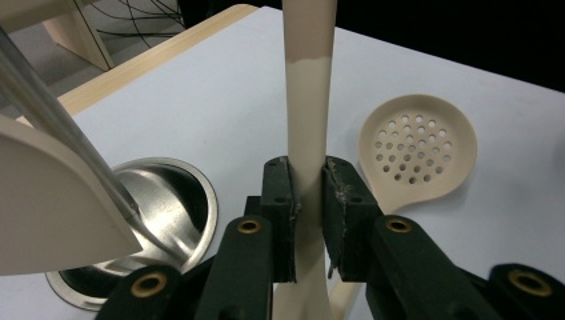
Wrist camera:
Give the depth of the beige perforated skimmer spoon relative to the camera. Give it in centimeters. Just the number. Answer: 27.3
Is the beige perforated skimmer spoon's width under 6.1 cm? (Y/N) Answer: N
